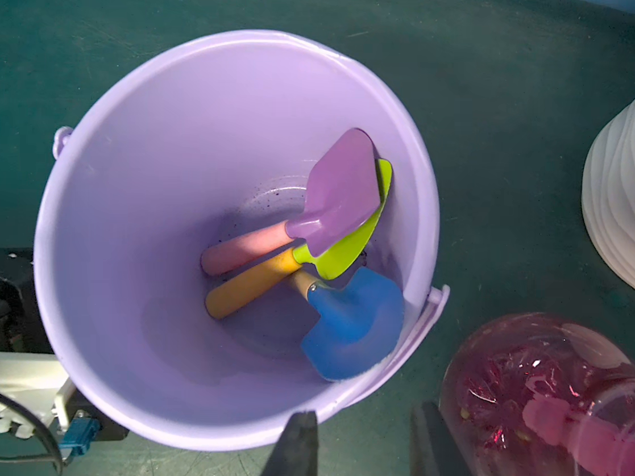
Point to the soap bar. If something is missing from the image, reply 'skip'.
skip
Could you check which is nearer to the camera, the blue trowel or the surface at (120,20)? Reply in plain English. If something is missing from the image, reply 'skip'.
The blue trowel and the surface at (120,20) differ in depth, and the closer of them is the blue trowel.
Say whether the surface at (183,16) sits closer to the lens than the surface at (127,224) does.
no
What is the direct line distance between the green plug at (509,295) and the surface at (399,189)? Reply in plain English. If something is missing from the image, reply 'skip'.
skip
In terms of distance to the camera, which is greater: the surface at (454,232) or the purple trowel? Reply in plain English. If something is missing from the image, reply 'skip'.
In terms of distance to the camera, between the surface at (454,232) and the purple trowel the larger belongs to the surface at (454,232).
